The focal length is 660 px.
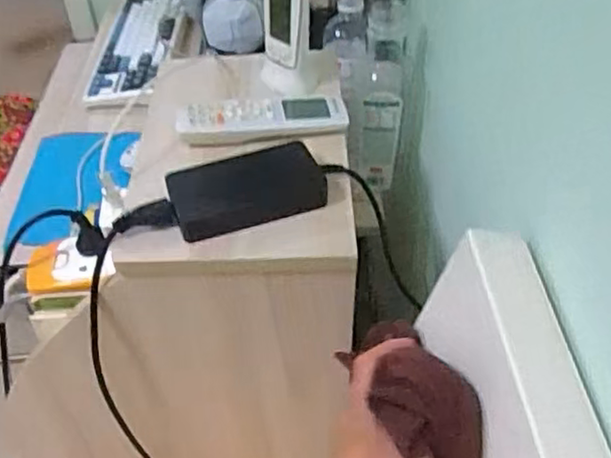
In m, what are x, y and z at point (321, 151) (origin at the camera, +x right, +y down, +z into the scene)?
(0.013, -0.074, 0.650)

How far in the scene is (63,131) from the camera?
3.421 feet

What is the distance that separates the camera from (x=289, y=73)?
28.74 inches

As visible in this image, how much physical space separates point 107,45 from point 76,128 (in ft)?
0.81

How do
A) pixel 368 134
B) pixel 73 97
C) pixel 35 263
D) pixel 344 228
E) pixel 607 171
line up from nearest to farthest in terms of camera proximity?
1. pixel 344 228
2. pixel 35 263
3. pixel 368 134
4. pixel 607 171
5. pixel 73 97

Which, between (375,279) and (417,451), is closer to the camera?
(417,451)

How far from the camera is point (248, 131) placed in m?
0.63

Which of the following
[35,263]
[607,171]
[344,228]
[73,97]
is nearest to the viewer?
[344,228]

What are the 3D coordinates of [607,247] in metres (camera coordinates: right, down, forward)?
(0.397, 0.027, 0.930)

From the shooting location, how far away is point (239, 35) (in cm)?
114.6

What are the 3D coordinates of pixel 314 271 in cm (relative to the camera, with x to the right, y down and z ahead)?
(0.5, 3.5, 53.7)

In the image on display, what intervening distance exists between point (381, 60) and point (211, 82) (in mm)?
211

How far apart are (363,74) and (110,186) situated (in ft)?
1.21

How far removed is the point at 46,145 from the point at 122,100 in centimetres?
14.1

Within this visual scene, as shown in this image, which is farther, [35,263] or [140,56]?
[140,56]

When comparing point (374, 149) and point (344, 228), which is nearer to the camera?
point (344, 228)

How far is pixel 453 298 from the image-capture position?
0.49 meters

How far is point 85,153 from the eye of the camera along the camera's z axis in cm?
99.1

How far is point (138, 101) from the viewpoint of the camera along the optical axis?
1.04 m

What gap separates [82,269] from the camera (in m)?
0.63

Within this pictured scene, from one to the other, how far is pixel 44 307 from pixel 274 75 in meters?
0.35

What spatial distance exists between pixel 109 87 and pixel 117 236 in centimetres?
62.5

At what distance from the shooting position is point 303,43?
719mm
